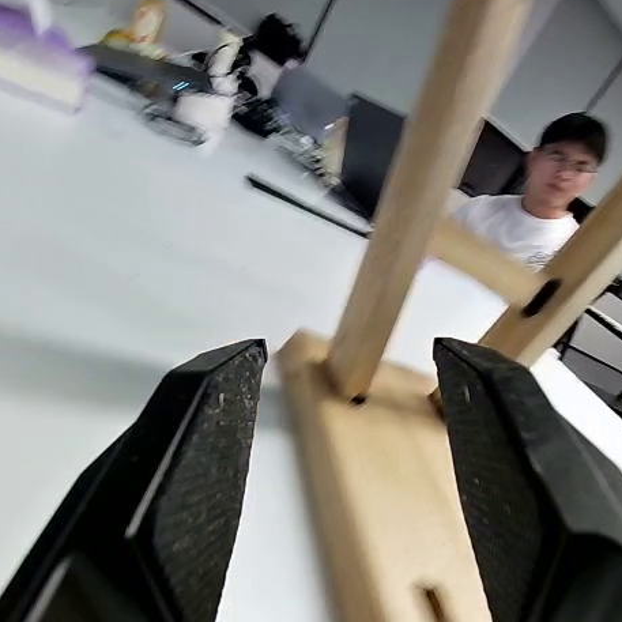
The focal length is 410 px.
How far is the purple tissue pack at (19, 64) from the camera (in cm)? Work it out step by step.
Physical size ≈ 6.4 cm
Endpoints: (10, 90), (32, 27)
Apparent size = √((32 - 10)² + (90 - 27)²) = 67 px
Depth = focal length · physical size / apparent size = 410 · 6.4 / 67 = 39.2 cm
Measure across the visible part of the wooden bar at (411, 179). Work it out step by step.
Physical size ≈ 3.0 cm
Endpoints: (389, 171), (446, 193)
Apparent size = √((446 - 389)² + (193 - 171)²) = 61 px
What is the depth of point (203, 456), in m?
0.07
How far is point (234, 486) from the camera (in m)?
0.08
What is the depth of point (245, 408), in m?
0.09
